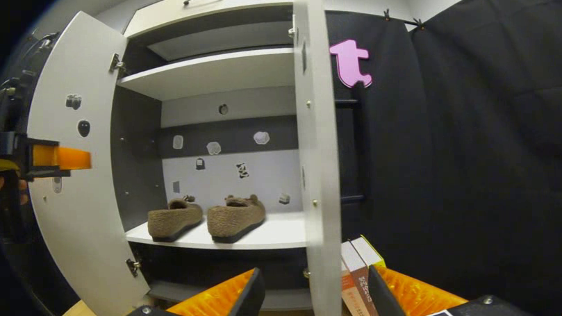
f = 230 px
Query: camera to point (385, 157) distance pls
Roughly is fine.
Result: 96 cm.
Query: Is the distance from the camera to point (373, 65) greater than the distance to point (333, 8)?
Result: No.
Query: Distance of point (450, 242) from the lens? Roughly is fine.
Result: 80 cm.
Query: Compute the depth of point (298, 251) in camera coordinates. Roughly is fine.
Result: 73 cm.
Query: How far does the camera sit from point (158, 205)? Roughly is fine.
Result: 68 cm.
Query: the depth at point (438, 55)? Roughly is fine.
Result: 90 cm.
